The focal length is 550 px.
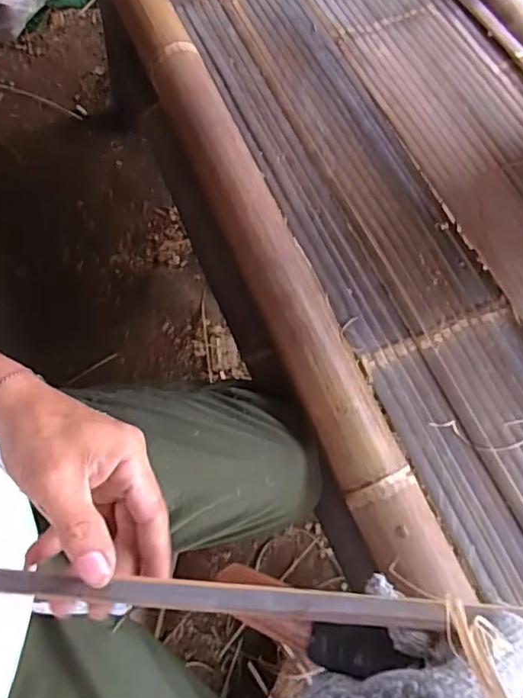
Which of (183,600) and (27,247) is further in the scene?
(27,247)

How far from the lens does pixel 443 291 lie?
1.898ft

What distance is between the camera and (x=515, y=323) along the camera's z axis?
1.920 feet

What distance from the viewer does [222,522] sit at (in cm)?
53.2

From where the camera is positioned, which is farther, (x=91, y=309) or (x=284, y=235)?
(x=91, y=309)

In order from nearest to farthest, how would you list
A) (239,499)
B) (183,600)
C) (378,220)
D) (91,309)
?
1. (183,600)
2. (239,499)
3. (378,220)
4. (91,309)

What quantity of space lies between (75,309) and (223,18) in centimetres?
46.5

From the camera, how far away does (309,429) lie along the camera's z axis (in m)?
0.57

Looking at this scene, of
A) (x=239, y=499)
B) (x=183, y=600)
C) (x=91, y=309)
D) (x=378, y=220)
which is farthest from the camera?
(x=91, y=309)

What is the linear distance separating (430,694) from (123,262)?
0.70 metres

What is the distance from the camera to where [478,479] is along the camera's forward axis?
0.54 metres

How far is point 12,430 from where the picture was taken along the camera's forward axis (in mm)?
314

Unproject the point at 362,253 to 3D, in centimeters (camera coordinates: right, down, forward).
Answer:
(10.6, -10.3, 57.8)

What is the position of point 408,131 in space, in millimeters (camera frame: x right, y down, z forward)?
(173, -257, 628)

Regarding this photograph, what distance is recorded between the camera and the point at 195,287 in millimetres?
854

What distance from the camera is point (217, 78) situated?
59.9cm

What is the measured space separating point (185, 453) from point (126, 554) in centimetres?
17.7

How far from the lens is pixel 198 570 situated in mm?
770

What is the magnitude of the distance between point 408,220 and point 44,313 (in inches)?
21.15

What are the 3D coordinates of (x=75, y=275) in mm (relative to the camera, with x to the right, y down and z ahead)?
(-293, -118, 832)

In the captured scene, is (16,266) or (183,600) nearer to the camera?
(183,600)

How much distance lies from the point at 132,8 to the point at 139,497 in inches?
22.64

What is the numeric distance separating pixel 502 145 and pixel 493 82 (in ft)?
0.32
